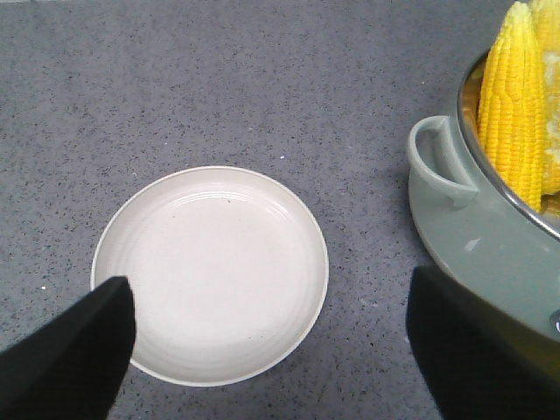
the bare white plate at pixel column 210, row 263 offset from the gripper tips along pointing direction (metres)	0.230
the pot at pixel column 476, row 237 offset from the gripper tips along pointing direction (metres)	0.177
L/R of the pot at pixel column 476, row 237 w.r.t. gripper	right
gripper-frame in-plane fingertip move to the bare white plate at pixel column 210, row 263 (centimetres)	left by 4.8; down by 12.7
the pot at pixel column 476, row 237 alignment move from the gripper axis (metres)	right by 0.151; down by 0.075
